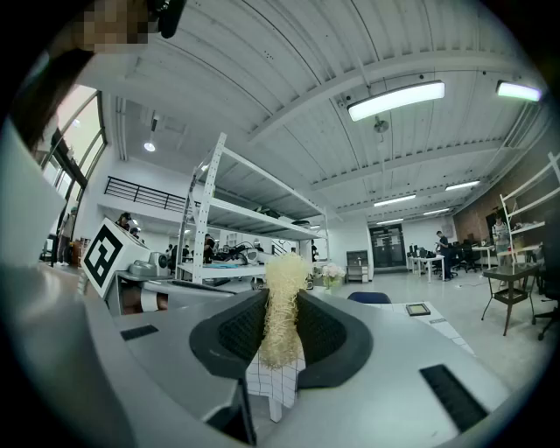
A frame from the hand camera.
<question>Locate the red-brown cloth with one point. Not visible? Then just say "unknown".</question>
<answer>unknown</answer>
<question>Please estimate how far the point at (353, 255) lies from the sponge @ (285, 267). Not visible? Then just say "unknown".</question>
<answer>I'd say 18.2 ft.</answer>
